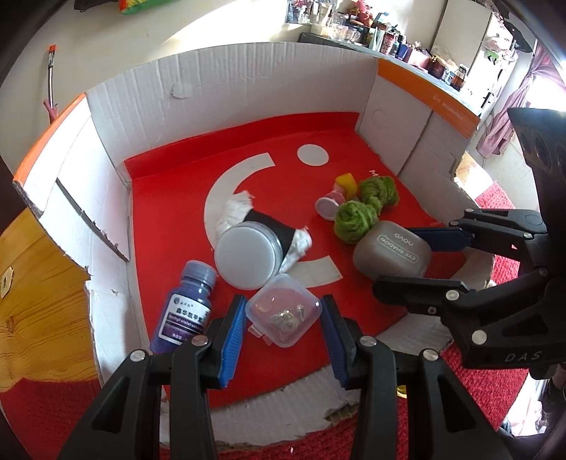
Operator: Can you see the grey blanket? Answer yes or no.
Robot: no
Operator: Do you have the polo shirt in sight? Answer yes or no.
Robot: no
Operator: Where in the image can you see the shallow cardboard box?
Robot: (248, 88)
Operator: Can you tell how far the case at (391, 253) is from the camera? Answer in inches.
Robot: 4.8 inches
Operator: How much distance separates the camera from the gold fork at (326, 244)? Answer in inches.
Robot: not in frame
Operator: Give a pixel on the purple bottle, and its distance along the optical axis in inches.
Robot: (184, 304), 3.9 inches
